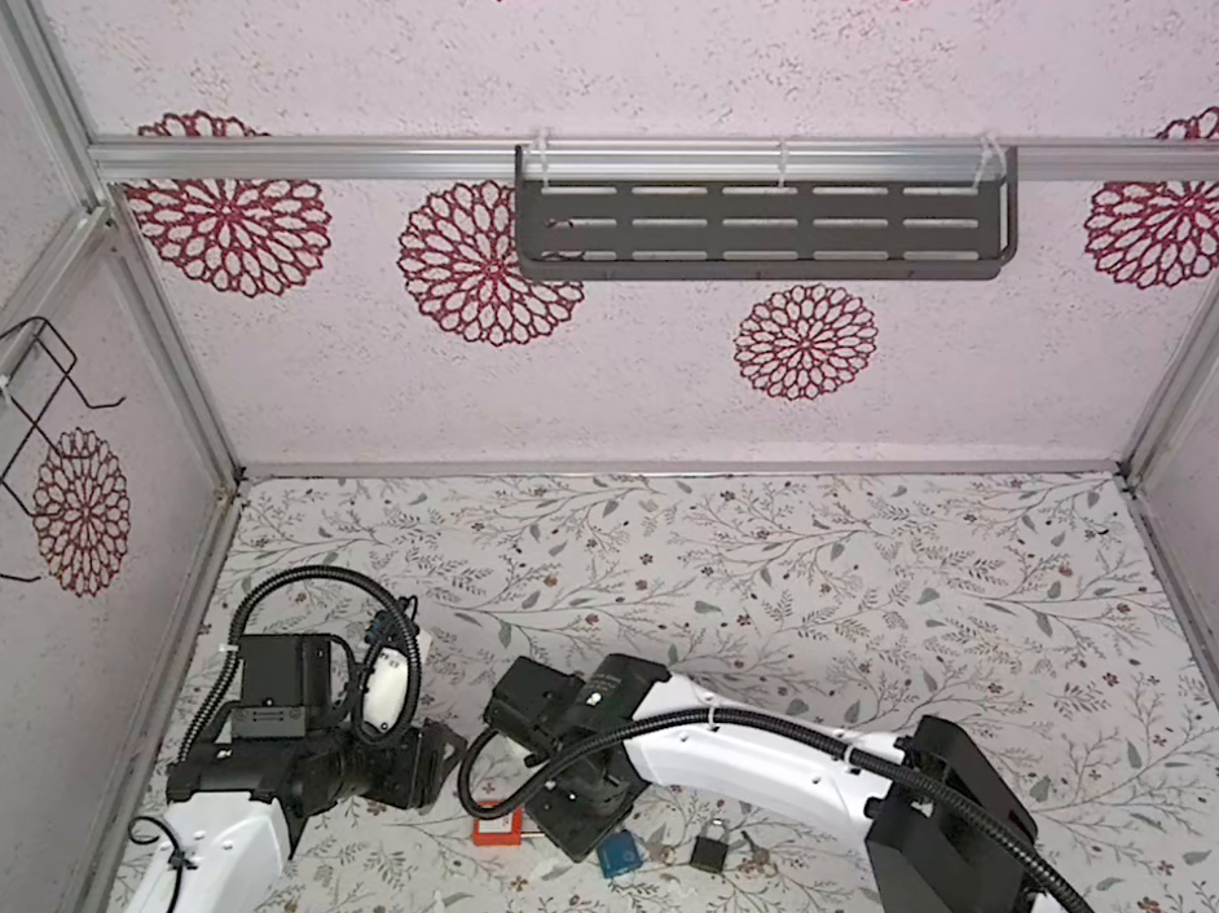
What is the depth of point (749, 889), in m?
0.899
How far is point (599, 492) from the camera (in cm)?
122.0
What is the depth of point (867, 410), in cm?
122.7
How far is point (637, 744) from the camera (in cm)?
63.0
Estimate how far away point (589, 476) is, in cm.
123.8
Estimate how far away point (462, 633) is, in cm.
109.0
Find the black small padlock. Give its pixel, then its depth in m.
(712, 856), 0.915 m
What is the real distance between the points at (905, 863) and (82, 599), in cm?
85.0
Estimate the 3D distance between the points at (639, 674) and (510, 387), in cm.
61.3
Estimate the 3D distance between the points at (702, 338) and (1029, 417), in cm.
44.6
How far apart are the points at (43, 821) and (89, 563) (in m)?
0.417
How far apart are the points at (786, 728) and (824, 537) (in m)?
0.609
